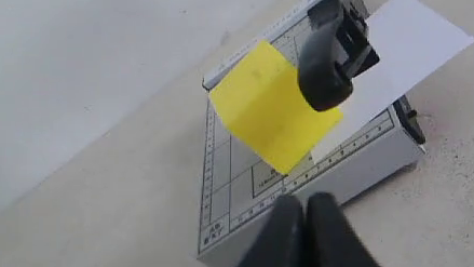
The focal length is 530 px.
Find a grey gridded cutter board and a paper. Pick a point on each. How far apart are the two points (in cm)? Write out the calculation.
Grey gridded cutter board: at (242, 187), depth ≈ 39.9 cm
Paper: at (259, 102), depth ≈ 34.6 cm
Gap in the image plane ≈ 6.8 cm
Depth gap = 39.9 - 34.6 = 5.3 cm
Distance = √(gap in the image plane² + depth gap²) = √(6.8² + 5.3²) = 8.6 cm
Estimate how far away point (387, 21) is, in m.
0.41
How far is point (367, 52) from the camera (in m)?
0.29
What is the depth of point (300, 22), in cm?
51.1
